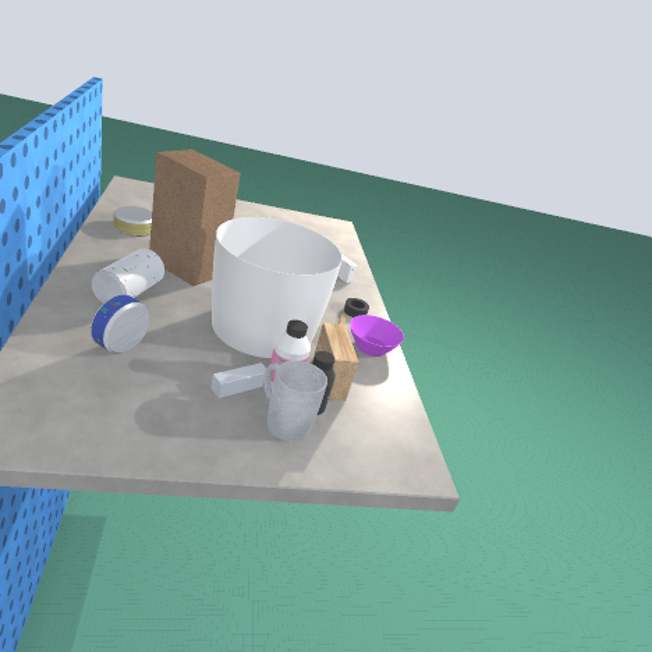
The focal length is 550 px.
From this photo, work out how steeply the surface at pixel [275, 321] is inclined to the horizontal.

85°

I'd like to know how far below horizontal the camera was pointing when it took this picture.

30°

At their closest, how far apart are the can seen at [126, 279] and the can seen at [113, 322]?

6.0 cm

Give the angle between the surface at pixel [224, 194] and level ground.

90°

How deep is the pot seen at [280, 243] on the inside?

16.4 cm

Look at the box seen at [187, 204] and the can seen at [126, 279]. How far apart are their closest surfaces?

4.8 cm

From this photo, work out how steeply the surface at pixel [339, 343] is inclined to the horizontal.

1°

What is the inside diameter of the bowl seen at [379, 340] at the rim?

10.0 cm

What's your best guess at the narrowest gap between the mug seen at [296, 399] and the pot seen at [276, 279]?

10.2 cm

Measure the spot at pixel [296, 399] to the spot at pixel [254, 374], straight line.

13.0 cm

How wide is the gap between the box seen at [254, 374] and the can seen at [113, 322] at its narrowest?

13.9 cm

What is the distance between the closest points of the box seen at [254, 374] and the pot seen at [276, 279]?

4.8 cm

